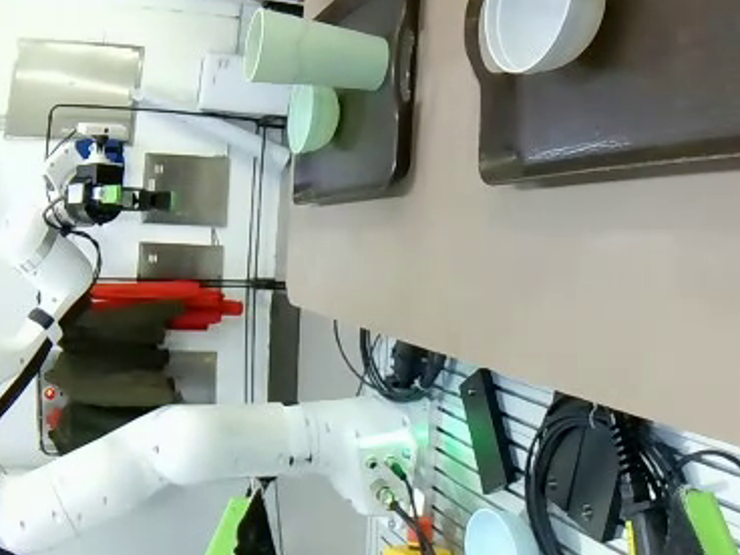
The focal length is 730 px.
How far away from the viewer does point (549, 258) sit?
55.1cm

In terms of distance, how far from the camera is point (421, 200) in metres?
0.77

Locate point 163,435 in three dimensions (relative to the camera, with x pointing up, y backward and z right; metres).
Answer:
(-0.203, -0.917, -0.273)

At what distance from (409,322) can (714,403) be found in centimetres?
42.5

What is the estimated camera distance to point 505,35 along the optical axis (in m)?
0.52

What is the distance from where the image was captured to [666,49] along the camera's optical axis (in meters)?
0.43

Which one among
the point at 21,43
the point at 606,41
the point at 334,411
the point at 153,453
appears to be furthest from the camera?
the point at 21,43

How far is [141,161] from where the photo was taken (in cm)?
433.4

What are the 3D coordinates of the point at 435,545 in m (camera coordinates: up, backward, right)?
(-0.378, -0.976, 0.087)

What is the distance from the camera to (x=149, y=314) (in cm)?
427.3

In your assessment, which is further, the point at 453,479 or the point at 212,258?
the point at 212,258

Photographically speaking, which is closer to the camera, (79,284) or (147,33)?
(79,284)

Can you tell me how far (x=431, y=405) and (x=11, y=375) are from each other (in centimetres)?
66.8

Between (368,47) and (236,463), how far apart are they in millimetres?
564

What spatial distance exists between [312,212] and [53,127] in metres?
3.63

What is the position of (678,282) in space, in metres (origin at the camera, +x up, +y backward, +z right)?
(-0.002, -0.425, 0.191)

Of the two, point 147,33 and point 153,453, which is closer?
point 153,453

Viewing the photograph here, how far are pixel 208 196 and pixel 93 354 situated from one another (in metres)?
1.21

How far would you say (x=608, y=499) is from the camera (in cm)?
65.8

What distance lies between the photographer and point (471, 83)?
0.68m

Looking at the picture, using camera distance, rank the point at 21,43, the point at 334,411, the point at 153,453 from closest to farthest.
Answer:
the point at 153,453
the point at 334,411
the point at 21,43

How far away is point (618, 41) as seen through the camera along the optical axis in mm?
473

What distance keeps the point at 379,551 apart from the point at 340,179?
64.3 cm
